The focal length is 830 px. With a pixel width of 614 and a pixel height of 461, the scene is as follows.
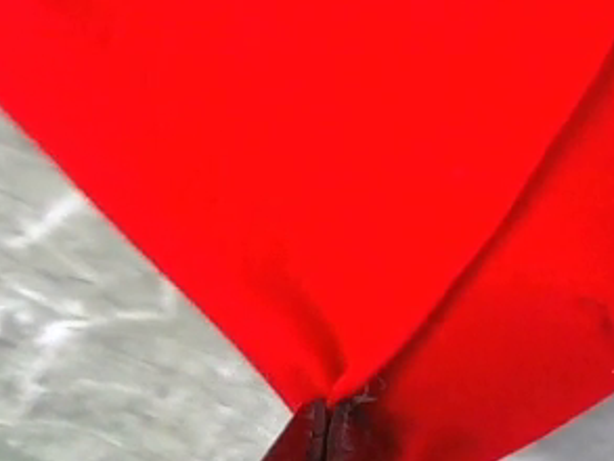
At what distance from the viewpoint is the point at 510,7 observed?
13.4cm

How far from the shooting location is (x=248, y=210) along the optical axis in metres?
0.157

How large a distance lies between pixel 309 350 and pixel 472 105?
5.5 centimetres

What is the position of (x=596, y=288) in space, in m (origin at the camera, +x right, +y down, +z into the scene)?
(0.052, 0.010, 0.144)

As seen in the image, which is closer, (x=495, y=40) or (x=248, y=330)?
(x=495, y=40)

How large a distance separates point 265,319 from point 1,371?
81mm

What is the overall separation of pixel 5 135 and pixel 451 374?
0.102 m

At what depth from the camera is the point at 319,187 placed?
15.3 cm

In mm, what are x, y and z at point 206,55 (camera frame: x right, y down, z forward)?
(-17, -30, 150)

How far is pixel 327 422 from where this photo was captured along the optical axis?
13.0 centimetres

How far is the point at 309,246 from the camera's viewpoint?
0.512ft

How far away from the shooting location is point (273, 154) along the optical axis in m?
0.153

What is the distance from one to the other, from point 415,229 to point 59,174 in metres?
0.076

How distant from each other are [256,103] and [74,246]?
0.058 meters

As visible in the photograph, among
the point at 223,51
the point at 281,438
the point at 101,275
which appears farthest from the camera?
the point at 101,275

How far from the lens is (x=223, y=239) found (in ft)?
0.520

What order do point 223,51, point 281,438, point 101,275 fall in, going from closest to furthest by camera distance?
point 281,438
point 223,51
point 101,275

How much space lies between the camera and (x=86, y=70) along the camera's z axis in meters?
0.155

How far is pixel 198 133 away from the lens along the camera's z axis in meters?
0.155

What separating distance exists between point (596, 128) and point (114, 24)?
8.5cm

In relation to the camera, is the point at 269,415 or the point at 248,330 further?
the point at 269,415

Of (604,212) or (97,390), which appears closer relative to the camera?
(604,212)

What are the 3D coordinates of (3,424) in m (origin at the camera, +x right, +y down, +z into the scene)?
(-0.077, 0.050, 0.211)
